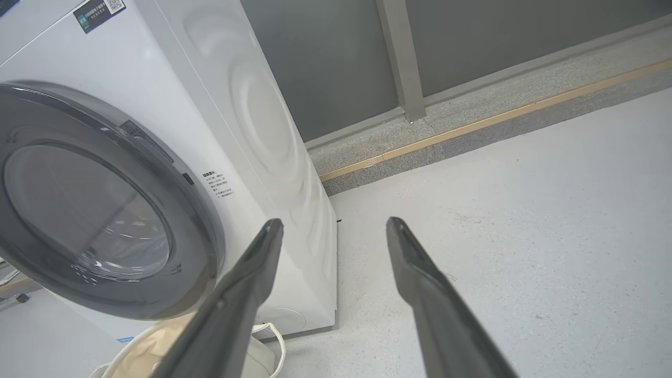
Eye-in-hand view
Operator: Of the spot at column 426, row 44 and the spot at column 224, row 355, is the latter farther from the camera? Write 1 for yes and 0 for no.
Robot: 0
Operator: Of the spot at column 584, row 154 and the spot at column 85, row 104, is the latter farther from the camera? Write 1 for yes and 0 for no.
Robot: 0
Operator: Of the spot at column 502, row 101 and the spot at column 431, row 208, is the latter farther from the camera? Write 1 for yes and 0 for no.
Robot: 0
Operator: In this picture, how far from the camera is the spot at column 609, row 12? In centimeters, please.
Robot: 103.2
